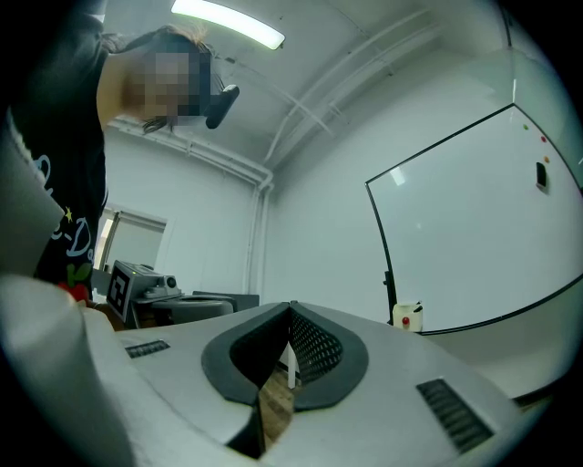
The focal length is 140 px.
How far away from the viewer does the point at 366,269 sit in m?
0.86

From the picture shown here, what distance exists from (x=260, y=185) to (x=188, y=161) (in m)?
0.99

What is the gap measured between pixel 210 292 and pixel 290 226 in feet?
3.63

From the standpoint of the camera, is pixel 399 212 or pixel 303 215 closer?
pixel 399 212

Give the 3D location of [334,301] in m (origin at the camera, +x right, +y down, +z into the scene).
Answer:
(0.332, 0.540, 0.969)

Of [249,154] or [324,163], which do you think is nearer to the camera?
[324,163]

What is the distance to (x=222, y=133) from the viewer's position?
1661 millimetres

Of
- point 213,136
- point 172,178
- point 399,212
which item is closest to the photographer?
point 399,212

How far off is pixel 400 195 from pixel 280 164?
79.65 inches

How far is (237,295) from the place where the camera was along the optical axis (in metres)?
1.25

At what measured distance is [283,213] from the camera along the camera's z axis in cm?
180.3

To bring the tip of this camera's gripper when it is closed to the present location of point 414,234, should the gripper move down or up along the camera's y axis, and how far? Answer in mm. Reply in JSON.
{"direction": "up", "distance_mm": 38}

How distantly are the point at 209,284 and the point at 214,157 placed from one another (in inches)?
55.68

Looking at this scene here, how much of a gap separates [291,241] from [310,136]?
1.54 meters

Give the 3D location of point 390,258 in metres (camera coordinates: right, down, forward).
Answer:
(0.428, 0.119, 0.518)

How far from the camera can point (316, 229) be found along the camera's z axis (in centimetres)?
131.1

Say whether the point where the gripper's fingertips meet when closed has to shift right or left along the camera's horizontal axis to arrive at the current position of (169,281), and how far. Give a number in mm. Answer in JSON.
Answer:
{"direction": "left", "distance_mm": 190}

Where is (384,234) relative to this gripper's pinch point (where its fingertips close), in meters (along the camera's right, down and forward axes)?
(0.431, -0.036, 0.452)

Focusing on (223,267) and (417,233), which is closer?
(417,233)

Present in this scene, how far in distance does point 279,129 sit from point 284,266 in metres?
1.70

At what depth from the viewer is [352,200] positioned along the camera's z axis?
1080mm

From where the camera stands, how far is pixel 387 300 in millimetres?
693

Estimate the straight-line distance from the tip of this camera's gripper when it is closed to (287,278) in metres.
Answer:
1.42

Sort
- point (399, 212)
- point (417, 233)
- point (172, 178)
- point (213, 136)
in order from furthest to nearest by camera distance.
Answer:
point (213, 136) > point (172, 178) > point (399, 212) > point (417, 233)

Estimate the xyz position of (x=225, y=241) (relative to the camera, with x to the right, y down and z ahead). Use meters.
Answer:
(-0.724, 0.110, 1.423)

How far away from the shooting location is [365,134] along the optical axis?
1086 millimetres

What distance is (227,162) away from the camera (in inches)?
59.31
